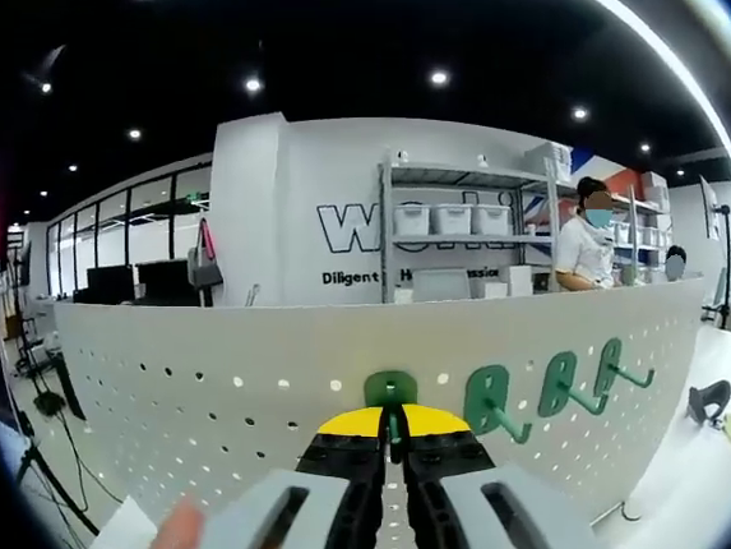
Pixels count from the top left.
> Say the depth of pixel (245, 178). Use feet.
7.2
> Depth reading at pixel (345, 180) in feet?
8.2
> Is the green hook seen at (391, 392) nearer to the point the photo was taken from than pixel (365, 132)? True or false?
true
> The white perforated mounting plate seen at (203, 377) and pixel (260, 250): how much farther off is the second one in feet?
6.9
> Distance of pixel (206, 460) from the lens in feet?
0.4
